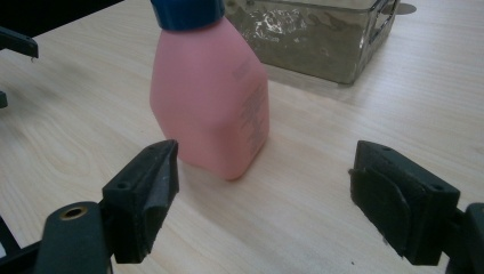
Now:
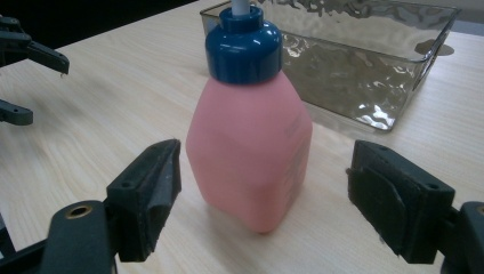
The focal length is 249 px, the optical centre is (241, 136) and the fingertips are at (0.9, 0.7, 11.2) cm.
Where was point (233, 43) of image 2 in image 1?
out of view
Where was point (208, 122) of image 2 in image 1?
[164, 73]
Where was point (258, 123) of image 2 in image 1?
[207, 67]
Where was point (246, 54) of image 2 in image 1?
[186, 1]
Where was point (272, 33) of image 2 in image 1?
out of view
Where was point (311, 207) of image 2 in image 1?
[277, 155]
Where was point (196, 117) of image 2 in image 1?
[155, 70]
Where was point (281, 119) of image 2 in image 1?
[228, 62]
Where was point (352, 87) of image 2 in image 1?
[311, 46]
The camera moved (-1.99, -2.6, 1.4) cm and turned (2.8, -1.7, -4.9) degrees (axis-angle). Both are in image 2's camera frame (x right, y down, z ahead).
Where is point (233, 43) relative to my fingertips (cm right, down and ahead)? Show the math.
Match in image 1: out of view, so can't triangulate
Depth: about 10.9 cm
Right of the camera = (x - centre x) * depth / focal length = (233 - 241) * 10.9 / 249 = -0.4 cm
Down from the camera = (y - centre y) * depth / focal length = (43 - 136) * 10.9 / 249 = -4.1 cm
From the fingertips = (right, down, depth) - fingertips = (-0.4, -4.1, 10.9) - (0.9, 0.7, 11.2) = (-1.3, -4.8, -0.3) cm
Is that point where the fingertips would close? no
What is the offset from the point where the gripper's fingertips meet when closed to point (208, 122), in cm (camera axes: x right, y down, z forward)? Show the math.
Match in image 1: (164, 73)
Lens distortion: small
Without the rotation = (164, 73) rotated by (-2.8, 1.7, 4.9) degrees = (178, 80)
Shift in y = 80 - 122 = -42 px
Pixels from centre = 80 - 136 = -56 px
Depth = (focal length * move down - pixels from centre * move ahead) / shift = (249 * (-2.6) - (-56) * 1.4) / (-42) = (-647.4 - (-78.4)) / (-42) = -569 / (-42) = 13.5 cm
Right of the camera = (x - centre x) * depth / focal length = (208 - 241) * 13.5 / 249 = -1.8 cm
Down from the camera = (y - centre y) * depth / focal length = (122 - 136) * 13.5 / 249 = -0.8 cm
From the fingertips = (right, down, depth) - fingertips = (-1.8, -0.8, 13.5) - (0.9, 0.7, 11.2) = (-2.7, -1.5, 2.3) cm
Is that point where the fingertips would close? no
